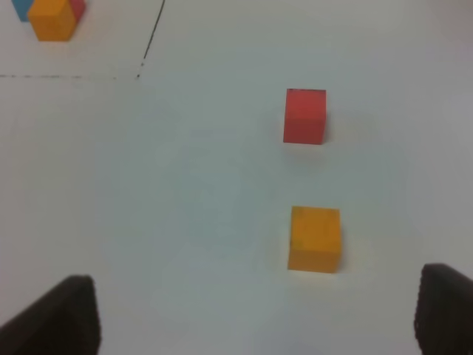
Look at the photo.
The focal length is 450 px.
- the red cube at [304, 115] - width: 4.0 cm.
- distance from camera to the template at [111, 44]: 57.1 cm.
- depth reading for the orange cube at [315, 238]: 35.7 cm.
- measured depth of the red cube at [304, 115]: 43.9 cm.
